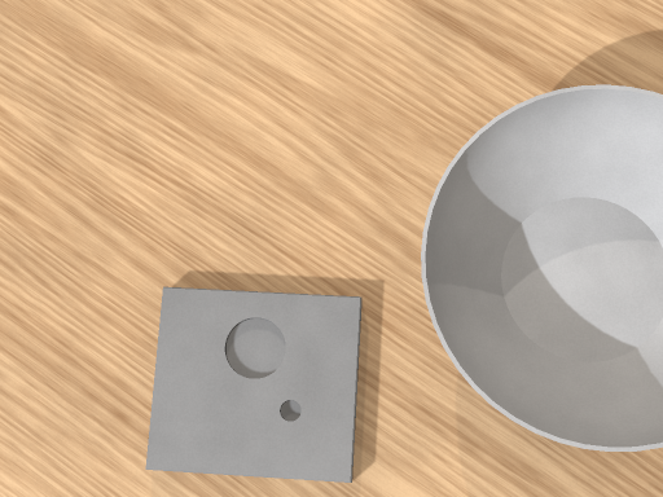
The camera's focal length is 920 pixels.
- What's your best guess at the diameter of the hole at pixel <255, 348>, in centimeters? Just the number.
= 2.4
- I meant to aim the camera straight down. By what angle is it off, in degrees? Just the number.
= 12
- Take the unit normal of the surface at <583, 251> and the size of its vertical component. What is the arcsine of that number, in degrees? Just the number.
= 90
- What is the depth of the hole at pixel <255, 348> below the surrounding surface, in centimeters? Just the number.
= 0.3
